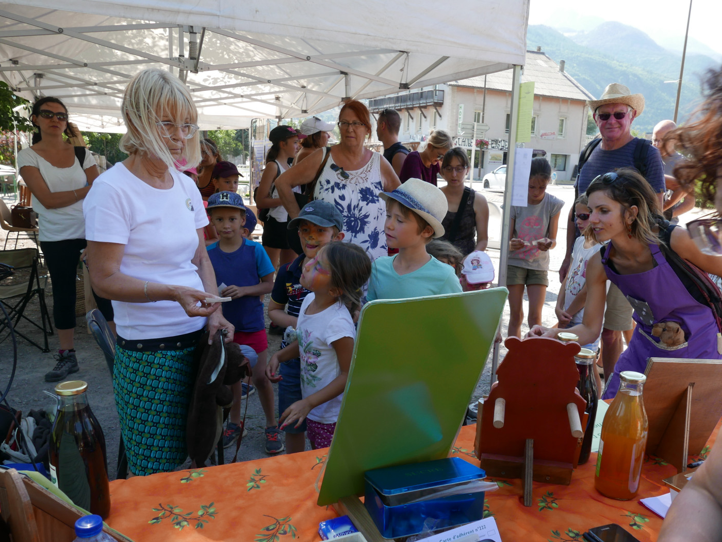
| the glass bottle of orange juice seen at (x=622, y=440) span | 0.26 m |
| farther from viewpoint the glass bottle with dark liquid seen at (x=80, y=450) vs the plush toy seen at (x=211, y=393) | the plush toy |
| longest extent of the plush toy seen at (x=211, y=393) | 0.35 m |
